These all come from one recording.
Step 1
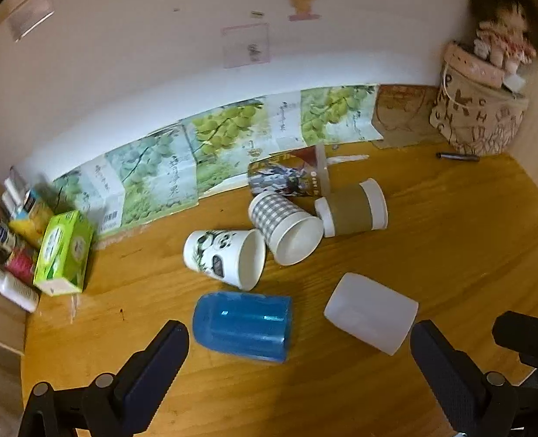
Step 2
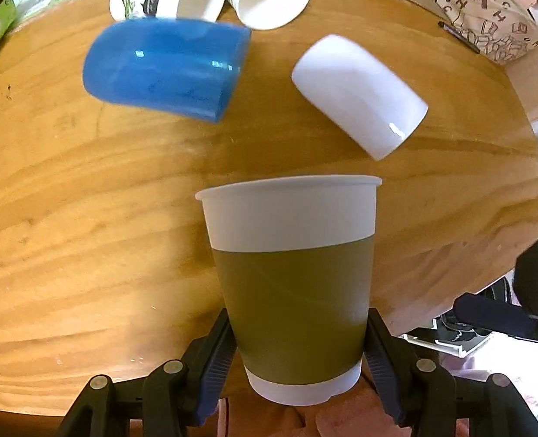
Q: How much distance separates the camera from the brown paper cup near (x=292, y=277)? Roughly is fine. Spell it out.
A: eight centimetres
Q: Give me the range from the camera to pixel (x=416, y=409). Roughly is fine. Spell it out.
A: five centimetres
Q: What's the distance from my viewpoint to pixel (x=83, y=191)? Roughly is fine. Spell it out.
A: sixteen centimetres
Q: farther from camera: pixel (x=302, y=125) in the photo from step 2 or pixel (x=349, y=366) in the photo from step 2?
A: pixel (x=302, y=125) in the photo from step 2
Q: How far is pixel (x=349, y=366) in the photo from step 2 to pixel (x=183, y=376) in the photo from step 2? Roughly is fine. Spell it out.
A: six centimetres
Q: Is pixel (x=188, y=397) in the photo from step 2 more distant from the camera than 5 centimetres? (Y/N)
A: Y
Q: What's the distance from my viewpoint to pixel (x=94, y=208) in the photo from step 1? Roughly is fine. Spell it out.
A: forty-five centimetres
